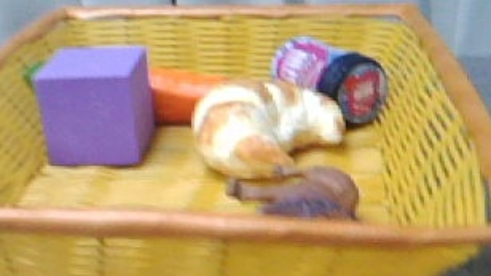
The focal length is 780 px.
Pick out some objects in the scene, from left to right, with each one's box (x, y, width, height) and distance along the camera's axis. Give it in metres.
purple box: [33, 46, 122, 120]; 0.475 m
orange carrot: [148, 67, 78, 57]; 0.537 m
croissant: [193, 80, 151, 99]; 0.451 m
brown ginger root: [226, 166, 133, 54]; 0.368 m
purple can: [271, 37, 116, 89]; 0.514 m

